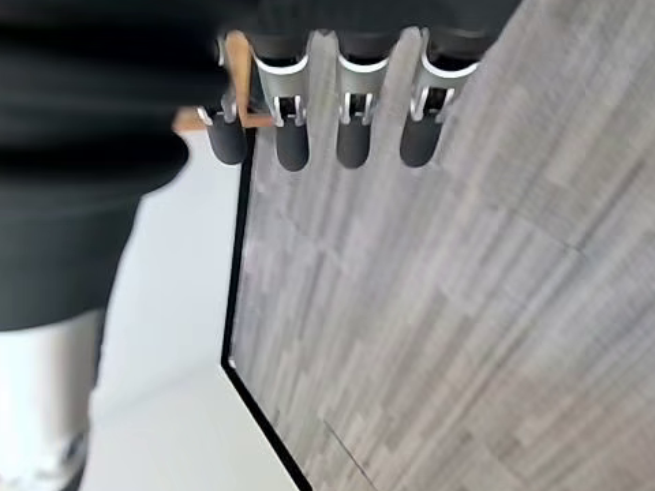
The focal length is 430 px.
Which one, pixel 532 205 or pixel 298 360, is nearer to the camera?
pixel 532 205

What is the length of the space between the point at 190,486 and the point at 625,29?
54.71 inches

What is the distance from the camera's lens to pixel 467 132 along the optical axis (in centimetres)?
68.5

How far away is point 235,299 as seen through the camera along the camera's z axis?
137.2 centimetres

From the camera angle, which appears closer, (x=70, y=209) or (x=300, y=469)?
(x=70, y=209)

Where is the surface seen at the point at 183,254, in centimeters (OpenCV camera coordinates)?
(-39.3, 2.4, 115.3)

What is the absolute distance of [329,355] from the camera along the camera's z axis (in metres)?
1.07

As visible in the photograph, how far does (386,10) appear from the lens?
3.19 inches

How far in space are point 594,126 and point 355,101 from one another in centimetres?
53.5

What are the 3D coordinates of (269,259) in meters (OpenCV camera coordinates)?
(-0.161, 0.039, 1.180)

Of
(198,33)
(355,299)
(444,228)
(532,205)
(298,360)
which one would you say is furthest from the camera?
(298,360)

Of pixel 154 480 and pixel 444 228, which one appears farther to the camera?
pixel 154 480

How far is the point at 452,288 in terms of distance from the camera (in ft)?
2.54

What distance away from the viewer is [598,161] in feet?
1.87

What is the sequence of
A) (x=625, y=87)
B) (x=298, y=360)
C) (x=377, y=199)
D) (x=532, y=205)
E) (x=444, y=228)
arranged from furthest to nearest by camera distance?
(x=298, y=360) → (x=377, y=199) → (x=444, y=228) → (x=532, y=205) → (x=625, y=87)

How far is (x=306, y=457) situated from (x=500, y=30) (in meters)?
1.34

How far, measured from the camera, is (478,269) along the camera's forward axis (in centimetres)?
72.7

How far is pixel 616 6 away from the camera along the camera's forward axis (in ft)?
1.69

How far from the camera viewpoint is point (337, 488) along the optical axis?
117.2cm

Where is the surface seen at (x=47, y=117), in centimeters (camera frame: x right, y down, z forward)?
(-4.1, -1.9, 6.0)

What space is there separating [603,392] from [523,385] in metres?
0.11

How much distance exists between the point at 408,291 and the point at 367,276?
104 millimetres

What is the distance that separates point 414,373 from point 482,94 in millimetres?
537
